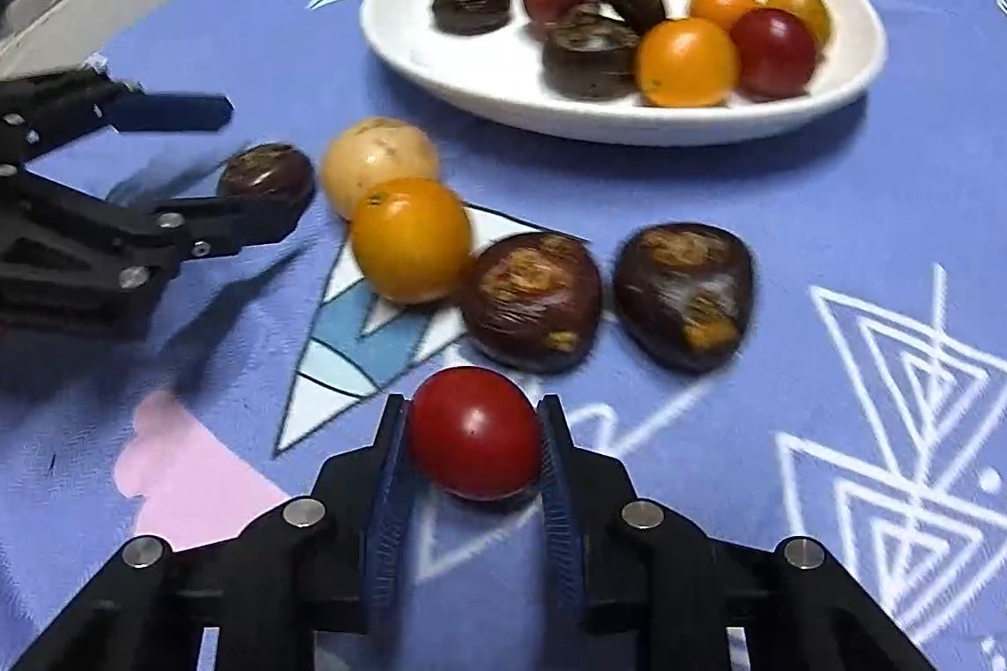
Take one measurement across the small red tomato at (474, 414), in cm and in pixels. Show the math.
True size ≈ 3.0 cm
Endpoints: (474, 366), (474, 503)
Size in pixels = 503 - 366 = 137 px
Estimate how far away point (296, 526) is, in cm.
7.3
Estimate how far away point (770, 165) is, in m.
0.177
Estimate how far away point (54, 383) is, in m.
0.167
